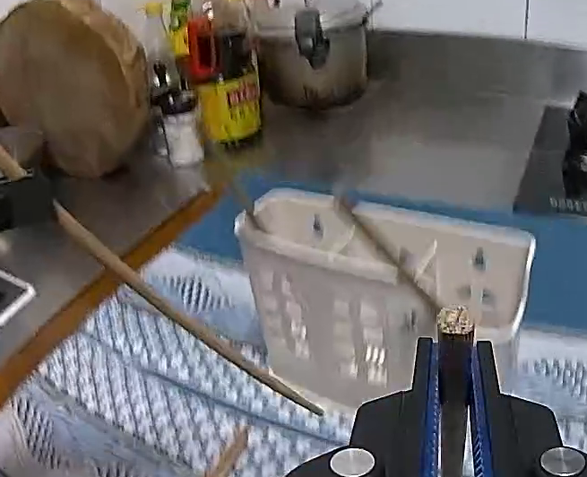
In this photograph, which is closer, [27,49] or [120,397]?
[120,397]

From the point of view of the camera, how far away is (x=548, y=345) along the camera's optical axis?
0.429 meters

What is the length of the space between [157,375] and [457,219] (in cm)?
35.7

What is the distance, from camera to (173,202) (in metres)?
0.788

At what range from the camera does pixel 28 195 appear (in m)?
0.207

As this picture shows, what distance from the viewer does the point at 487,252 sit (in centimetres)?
34.0

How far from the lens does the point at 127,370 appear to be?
0.475 metres

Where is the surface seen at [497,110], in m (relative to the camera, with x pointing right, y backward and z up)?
(0.374, -0.957, 0.240)

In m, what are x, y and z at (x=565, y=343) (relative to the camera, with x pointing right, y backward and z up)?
(0.228, -0.425, -0.093)

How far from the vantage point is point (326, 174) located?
0.800 meters

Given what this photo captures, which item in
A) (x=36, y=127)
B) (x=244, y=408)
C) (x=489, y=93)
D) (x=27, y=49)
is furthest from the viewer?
(x=489, y=93)

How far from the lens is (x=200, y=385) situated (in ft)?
1.481

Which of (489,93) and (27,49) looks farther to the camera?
(489,93)

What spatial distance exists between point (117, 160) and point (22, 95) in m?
0.245

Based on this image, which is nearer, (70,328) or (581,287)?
(581,287)

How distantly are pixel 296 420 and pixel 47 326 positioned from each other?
1.085 ft

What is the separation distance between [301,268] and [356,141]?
1.899 feet

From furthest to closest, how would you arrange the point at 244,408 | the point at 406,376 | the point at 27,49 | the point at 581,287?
the point at 27,49 → the point at 581,287 → the point at 244,408 → the point at 406,376

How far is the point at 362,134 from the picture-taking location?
2.982 ft

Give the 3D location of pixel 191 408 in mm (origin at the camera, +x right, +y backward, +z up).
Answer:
(-89, -434, -136)

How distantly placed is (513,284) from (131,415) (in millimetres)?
320

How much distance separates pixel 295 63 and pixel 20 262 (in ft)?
1.914

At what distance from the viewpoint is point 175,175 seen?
0.860 meters
